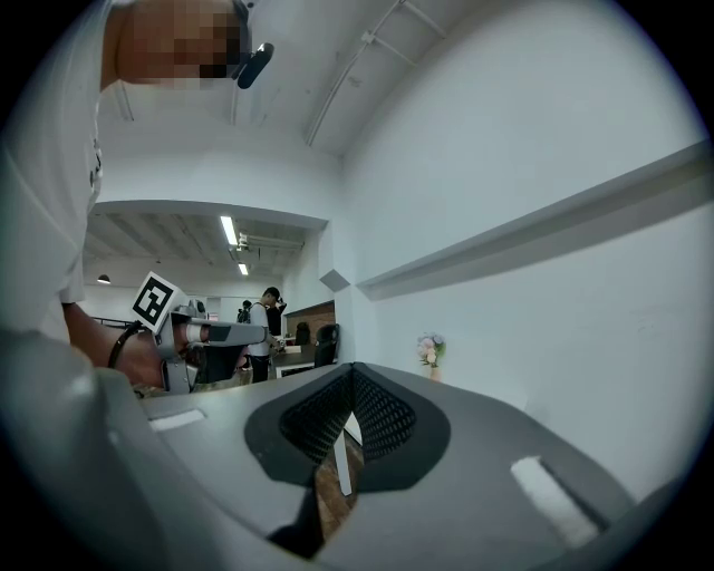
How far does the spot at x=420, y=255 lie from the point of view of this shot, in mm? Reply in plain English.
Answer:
The distance from the camera to the spot at x=420, y=255 is 886 millimetres.
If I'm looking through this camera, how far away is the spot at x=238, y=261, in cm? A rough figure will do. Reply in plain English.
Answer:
The estimated depth of the spot at x=238, y=261 from the camera is 451 centimetres.
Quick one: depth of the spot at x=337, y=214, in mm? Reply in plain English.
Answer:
In this image, the depth of the spot at x=337, y=214 is roughly 1639 millimetres.
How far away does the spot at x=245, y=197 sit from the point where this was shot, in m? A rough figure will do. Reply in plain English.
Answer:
From the lens, the spot at x=245, y=197 is about 1.31 metres away.
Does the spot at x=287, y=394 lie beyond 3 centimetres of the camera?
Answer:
yes
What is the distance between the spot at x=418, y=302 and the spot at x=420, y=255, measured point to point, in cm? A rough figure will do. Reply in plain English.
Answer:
A straight line from the spot at x=418, y=302 to the spot at x=420, y=255 would be 34 centimetres long.
